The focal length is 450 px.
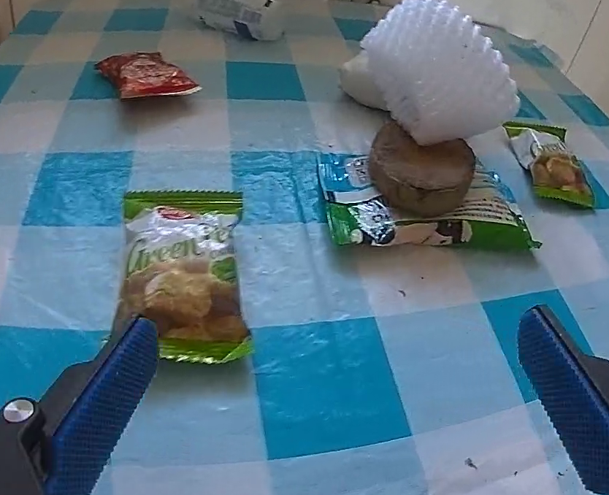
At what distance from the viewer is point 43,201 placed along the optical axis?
20.6 cm

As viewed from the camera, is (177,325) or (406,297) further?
(406,297)

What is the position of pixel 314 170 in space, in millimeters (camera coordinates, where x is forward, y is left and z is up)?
(254, -6, 44)

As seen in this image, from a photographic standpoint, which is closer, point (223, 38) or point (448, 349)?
point (448, 349)

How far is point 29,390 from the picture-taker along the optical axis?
146 millimetres

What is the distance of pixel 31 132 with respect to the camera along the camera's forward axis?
23.7 centimetres

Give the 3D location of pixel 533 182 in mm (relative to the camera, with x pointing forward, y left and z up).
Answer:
(266, -151, 40)

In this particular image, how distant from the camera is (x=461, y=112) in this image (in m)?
0.225

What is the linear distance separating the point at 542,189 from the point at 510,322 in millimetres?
111

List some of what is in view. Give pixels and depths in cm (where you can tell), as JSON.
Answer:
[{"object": "white foam net", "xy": [443, 70]}, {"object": "brown round disc", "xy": [421, 176], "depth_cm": 21.4}, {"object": "small green wrapper", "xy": [553, 165], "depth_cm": 27.3}, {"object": "crumpled white pack", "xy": [242, 12], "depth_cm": 32.7}, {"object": "larger green wrapper", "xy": [439, 227], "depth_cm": 21.8}, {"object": "blue-checked table", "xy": [345, 442], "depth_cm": 15.7}]

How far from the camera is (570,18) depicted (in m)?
0.521

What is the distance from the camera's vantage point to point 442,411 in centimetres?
16.9

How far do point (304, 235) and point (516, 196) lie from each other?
148mm

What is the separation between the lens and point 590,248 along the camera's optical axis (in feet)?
0.804

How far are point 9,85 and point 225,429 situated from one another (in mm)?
286

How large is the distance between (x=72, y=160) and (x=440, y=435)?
231 mm

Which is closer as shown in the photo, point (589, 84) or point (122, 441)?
point (122, 441)

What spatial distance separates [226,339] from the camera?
16.6 cm
